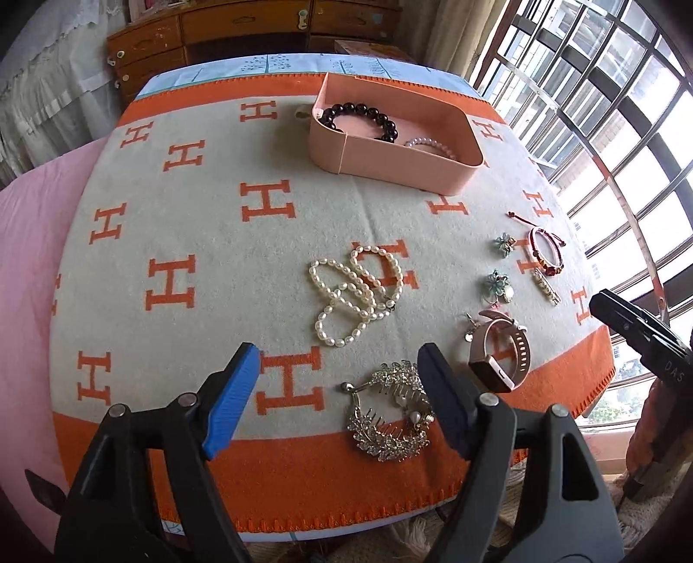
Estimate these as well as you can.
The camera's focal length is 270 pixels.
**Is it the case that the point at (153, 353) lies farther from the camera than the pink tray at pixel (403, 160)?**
no

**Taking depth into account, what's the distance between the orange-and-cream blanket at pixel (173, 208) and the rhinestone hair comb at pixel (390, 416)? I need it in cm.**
24.9 cm

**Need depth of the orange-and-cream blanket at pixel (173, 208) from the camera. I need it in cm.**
20.5 cm

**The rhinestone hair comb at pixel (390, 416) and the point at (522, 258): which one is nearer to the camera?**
the rhinestone hair comb at pixel (390, 416)

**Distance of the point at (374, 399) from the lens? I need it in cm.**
16.7 cm

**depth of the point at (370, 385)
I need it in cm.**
16.8 cm

